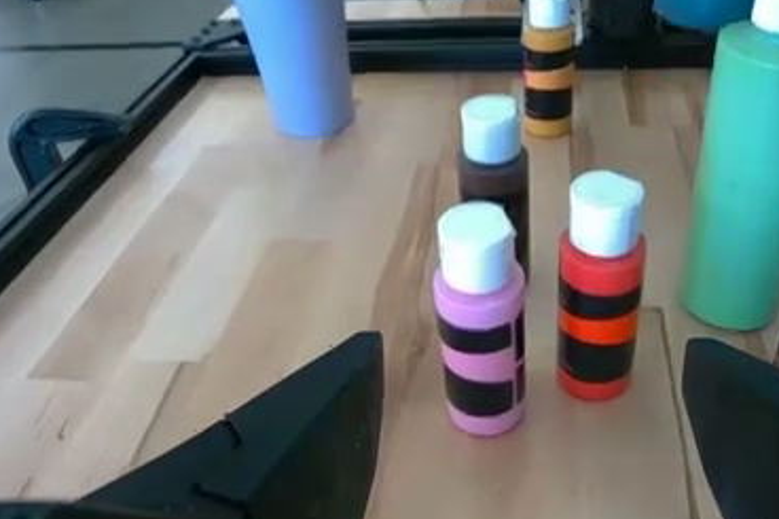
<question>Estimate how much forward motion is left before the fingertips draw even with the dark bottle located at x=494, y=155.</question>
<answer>About 8.1 in.</answer>
